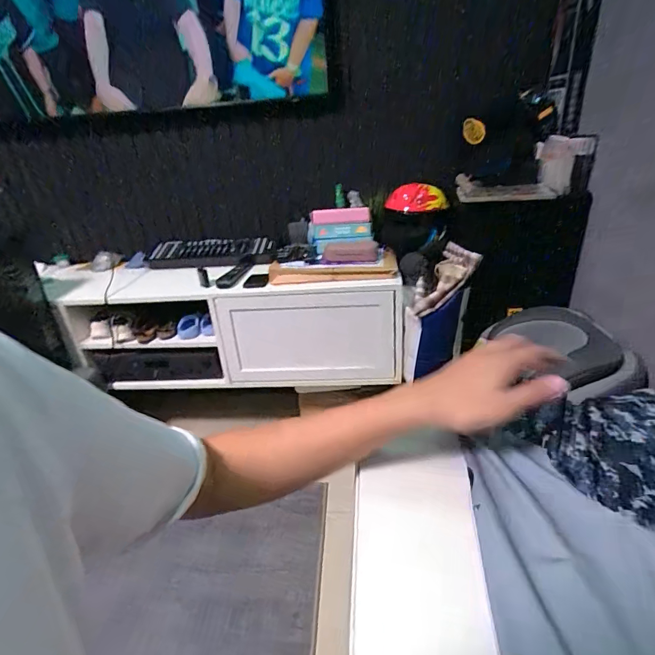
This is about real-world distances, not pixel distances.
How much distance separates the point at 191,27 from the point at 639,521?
1.463m

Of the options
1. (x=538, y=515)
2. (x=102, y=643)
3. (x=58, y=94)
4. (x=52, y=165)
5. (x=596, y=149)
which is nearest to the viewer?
(x=538, y=515)

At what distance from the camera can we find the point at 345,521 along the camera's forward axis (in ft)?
3.857

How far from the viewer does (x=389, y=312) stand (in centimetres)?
120.3

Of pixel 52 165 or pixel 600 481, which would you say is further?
pixel 52 165

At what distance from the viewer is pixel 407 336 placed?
1.224 m

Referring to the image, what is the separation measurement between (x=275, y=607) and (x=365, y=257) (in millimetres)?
966

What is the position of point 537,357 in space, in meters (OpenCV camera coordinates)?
(0.212, 0.030, 0.409)

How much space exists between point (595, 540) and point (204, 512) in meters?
0.361

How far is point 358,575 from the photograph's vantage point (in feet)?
1.116

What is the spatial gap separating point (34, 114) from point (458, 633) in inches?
69.94

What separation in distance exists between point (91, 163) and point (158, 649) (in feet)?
5.067

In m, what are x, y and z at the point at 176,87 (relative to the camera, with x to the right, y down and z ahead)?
(-0.468, -0.744, 1.255)

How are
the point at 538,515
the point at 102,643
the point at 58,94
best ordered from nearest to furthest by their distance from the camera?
the point at 538,515 < the point at 102,643 < the point at 58,94

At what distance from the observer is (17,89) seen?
1.308m

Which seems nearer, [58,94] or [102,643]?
[102,643]

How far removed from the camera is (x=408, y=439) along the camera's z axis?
0.476 meters

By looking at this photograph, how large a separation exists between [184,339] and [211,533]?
23.35 inches

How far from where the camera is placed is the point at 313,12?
109.7 centimetres

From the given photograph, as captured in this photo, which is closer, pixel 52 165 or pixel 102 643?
pixel 102 643

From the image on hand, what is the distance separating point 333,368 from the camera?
4.248 ft

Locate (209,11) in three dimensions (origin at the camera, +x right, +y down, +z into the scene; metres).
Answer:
(-0.328, -0.876, 1.122)

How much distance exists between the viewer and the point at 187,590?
0.982 meters
